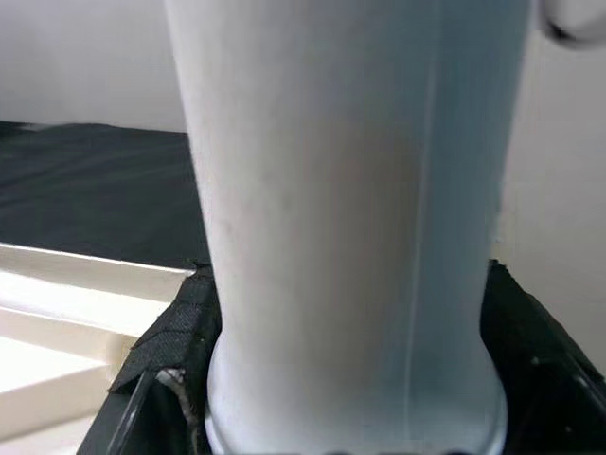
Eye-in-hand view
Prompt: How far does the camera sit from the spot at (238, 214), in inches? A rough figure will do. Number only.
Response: 2

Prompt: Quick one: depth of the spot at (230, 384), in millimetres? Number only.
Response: 62

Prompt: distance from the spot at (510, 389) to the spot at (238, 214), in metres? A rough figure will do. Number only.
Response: 0.05

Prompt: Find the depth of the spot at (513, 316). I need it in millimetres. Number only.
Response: 69

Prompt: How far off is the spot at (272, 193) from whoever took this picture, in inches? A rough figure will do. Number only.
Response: 2

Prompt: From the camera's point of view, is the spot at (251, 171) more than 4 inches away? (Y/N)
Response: N.

